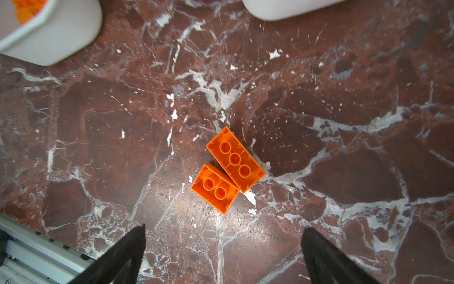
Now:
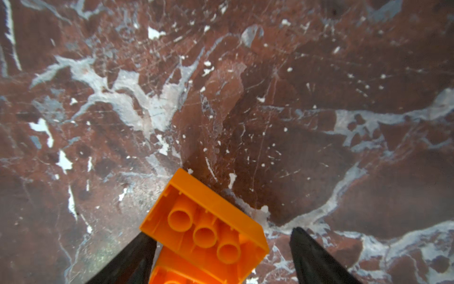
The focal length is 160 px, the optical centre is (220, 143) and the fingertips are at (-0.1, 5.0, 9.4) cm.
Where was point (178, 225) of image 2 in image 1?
[223, 149]
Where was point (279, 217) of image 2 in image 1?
[275, 171]
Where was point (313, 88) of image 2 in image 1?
[303, 103]
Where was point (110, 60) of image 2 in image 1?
[211, 74]
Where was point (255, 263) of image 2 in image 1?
[257, 179]
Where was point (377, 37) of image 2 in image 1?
[337, 86]
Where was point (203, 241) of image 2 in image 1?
[233, 162]
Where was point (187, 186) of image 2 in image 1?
[232, 132]
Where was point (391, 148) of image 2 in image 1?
[345, 143]
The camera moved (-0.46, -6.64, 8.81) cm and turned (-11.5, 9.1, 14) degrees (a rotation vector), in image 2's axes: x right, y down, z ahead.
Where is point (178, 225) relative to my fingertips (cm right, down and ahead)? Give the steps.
In image 1: (223, 149)
Lens distortion: small
With the camera's turn undone = (223, 149) rotated by (11.5, -9.1, -14) degrees = (195, 119)
Disparity in y = 119 − 225 = -106 px
Pixels from centre = 119 − 143 = -24 px
Depth = (focal length × move down − pixels from centre × move ahead) ÷ disparity = (160 × (-6.64) − (-24) × 8.81) ÷ (-106) = (-1062.4 − (-211.44)) ÷ (-106) = -850.96 ÷ (-106) = 8.0 cm
Right of the camera ≈ -2.1 cm
Down from the camera ≈ 3.8 cm
Offset = (right, down, depth) − fingertips = (-2.1, 3.8, 8.0) − (-0.1, 5.0, 9.4) = (-2.0, -1.2, -1.4) cm
Would closing now pinch that exact spot? maybe
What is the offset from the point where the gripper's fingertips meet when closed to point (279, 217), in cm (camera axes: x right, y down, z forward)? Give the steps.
In image 1: (275, 171)
Lens distortion: small
With the camera's turn undone = (275, 171) rotated by (11.5, -9.1, -14) degrees = (249, 128)
Disparity in y = 128 − 217 = -89 px
Pixels from centre = 128 − 143 = -15 px
Depth = (focal length × move down − pixels from centre × move ahead) ÷ disparity = (160 × (-6.64) − (-15) × 8.81) ÷ (-89) = (-1062.4 − (-132.15)) ÷ (-89) = -930.25 ÷ (-89) = 10.5 cm
Right of the camera ≈ 3.8 cm
Down from the camera ≈ 4.5 cm
Offset = (right, down, depth) − fingertips = (3.8, 4.5, 10.5) − (-0.1, 5.0, 9.4) = (3.9, -0.5, 1.1) cm
Would closing now pinch that exact spot? maybe
